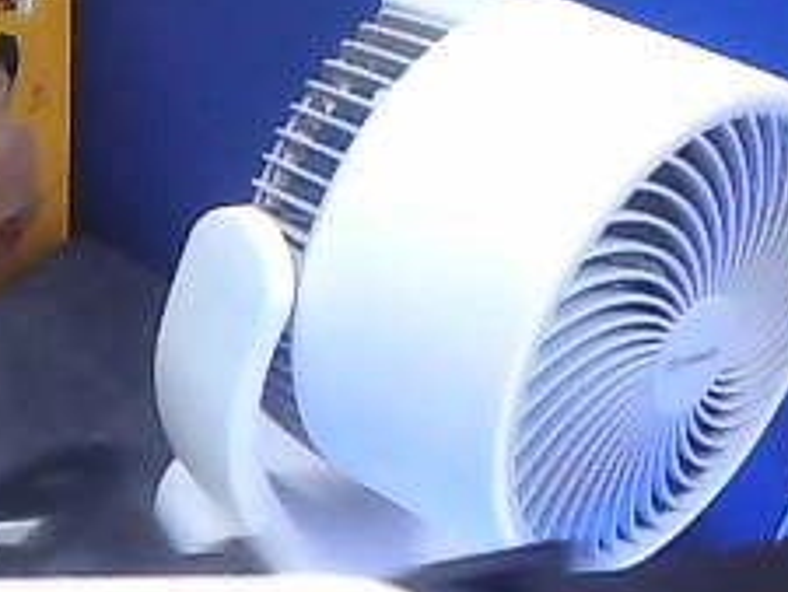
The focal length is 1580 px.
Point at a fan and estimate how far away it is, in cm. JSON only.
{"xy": [506, 310], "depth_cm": 50.4}
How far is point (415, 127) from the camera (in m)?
0.537
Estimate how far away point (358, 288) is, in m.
0.542
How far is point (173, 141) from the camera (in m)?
0.897
